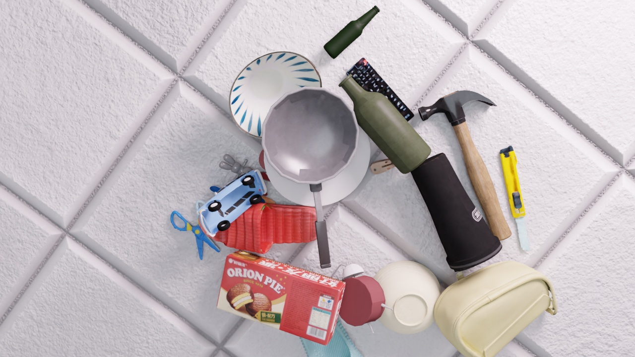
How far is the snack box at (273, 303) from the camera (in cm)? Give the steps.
Edges: (221, 279), (339, 314)
Physical size across the view ≈ 23.9 cm
Size in pixels = √((339 − 221)² + (314 − 279)²) = 123 px
Focal length ≈ 460 px
Distance = focal length × physical size ÷ size in pixels = 460 × 23.9 ÷ 123 = 89.4 cm
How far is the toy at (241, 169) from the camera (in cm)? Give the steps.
Edges: (220, 162), (274, 202)
Physical size across the view ≈ 13.4 cm
Size in pixels = √((274 − 220)² + (202 − 162)²) = 67 px
Distance = focal length × physical size ÷ size in pixels = 460 × 13.4 ÷ 67 = 92.0 cm
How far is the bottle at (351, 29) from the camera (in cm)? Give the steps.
Edges: (327, 53), (378, 7)
Physical size across the view ≈ 12.9 cm
Size in pixels = √((378 − 327)² + (53 − 7)²) = 69 px
Distance = focal length × physical size ÷ size in pixels = 460 × 12.9 ÷ 69 = 86.0 cm
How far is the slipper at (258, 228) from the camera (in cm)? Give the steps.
Edges: (211, 238), (316, 237)
Physical size across the view ≈ 20.5 cm
Size in pixels = √((316 − 211)² + (238 − 237)²) = 105 px
Distance = focal length × physical size ÷ size in pixels = 460 × 20.5 ÷ 105 = 89.8 cm
